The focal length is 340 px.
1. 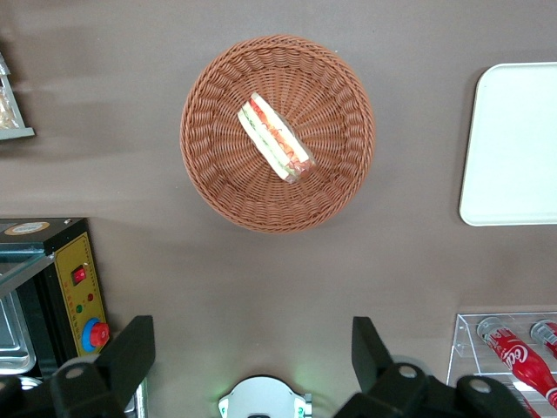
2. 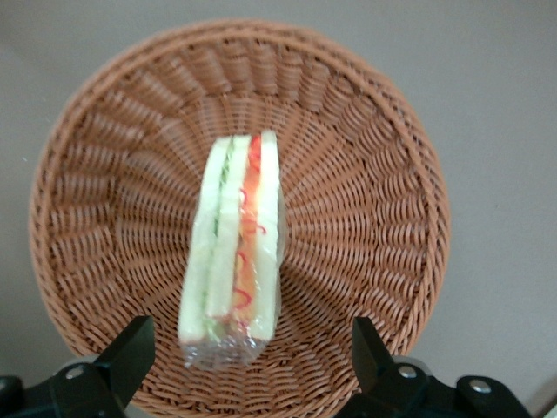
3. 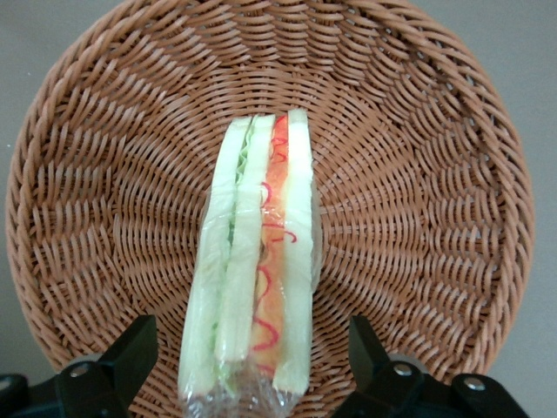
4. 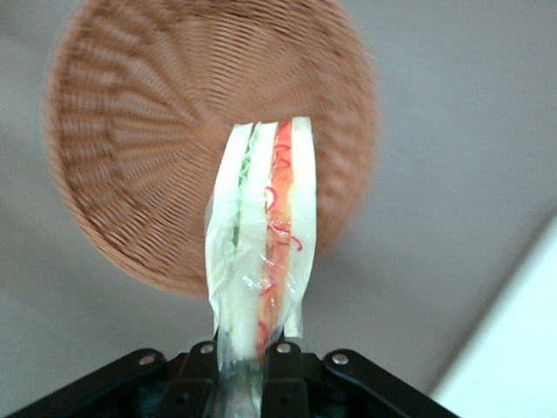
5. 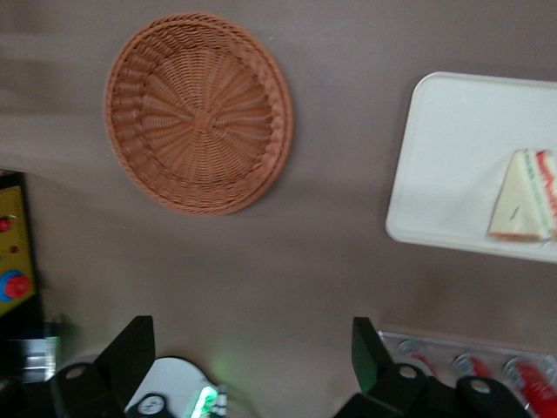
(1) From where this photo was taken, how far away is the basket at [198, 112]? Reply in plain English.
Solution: The basket at [198, 112] has a depth from the camera of 53.9 centimeters.
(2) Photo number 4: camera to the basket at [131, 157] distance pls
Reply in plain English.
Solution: From where the picture was taken, the basket at [131, 157] is about 33.8 centimeters away.
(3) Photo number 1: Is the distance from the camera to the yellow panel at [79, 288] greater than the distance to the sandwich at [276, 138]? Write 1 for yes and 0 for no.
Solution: 1
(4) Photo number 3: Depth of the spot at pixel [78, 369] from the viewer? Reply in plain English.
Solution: Relative to the camera, the spot at pixel [78, 369] sits at a depth of 10.4 centimeters.
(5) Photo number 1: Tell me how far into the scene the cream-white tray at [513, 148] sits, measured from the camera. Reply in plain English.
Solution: The camera is separated from the cream-white tray at [513, 148] by 56.1 centimeters.
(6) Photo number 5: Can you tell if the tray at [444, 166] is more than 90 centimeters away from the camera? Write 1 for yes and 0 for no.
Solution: 0
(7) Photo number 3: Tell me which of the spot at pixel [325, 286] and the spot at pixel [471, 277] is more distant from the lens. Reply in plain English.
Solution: From the camera's viewpoint, the farther of the spot at pixel [325, 286] and the spot at pixel [471, 277] is the spot at pixel [325, 286].
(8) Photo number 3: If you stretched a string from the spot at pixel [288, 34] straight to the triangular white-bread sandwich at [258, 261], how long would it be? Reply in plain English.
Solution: The distance separating the spot at pixel [288, 34] and the triangular white-bread sandwich at [258, 261] is roughly 13.8 centimeters.
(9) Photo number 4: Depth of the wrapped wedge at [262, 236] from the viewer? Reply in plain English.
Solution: The distance between the lens and the wrapped wedge at [262, 236] is 15.1 centimeters.
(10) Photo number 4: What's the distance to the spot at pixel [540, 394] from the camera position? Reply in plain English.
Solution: The spot at pixel [540, 394] lies at roughly 32.8 centimeters from the camera.
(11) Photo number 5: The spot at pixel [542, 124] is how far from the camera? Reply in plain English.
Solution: The depth of the spot at pixel [542, 124] is 49.4 centimeters.
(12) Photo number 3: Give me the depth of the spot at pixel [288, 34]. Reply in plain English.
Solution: Relative to the camera, the spot at pixel [288, 34] sits at a depth of 19.5 centimeters.
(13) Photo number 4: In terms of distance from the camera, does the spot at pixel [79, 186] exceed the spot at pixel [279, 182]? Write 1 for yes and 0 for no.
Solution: 1
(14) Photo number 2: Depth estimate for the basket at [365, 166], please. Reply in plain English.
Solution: The basket at [365, 166] appears at a camera distance of 27.5 centimeters.
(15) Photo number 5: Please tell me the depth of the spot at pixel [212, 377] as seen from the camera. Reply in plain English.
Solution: From the lens, the spot at pixel [212, 377] is about 72.0 centimeters away.
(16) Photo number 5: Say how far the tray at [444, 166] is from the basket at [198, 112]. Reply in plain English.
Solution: The Euclidean distance from the tray at [444, 166] to the basket at [198, 112] measures 39.9 centimeters.
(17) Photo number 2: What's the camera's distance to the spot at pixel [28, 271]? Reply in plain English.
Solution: The spot at pixel [28, 271] is at a depth of 29.1 centimeters.
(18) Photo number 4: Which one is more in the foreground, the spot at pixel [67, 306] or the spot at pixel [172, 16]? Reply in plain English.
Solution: Of the spot at pixel [67, 306] and the spot at pixel [172, 16], the one in front from the camera's view is the spot at pixel [172, 16].
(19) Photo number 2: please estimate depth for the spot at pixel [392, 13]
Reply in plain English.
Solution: From the lens, the spot at pixel [392, 13] is about 27.4 centimeters away.
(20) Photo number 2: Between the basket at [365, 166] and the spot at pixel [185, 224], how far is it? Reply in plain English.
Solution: From the spot at pixel [185, 224] to the basket at [365, 166] it is 15.4 centimeters.
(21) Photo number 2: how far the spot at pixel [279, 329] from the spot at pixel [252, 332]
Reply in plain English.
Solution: Straight-line distance, the spot at pixel [279, 329] to the spot at pixel [252, 332]: 12.5 centimeters.
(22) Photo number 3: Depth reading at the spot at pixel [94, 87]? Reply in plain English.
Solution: The distance from the camera to the spot at pixel [94, 87] is 19.2 centimeters.
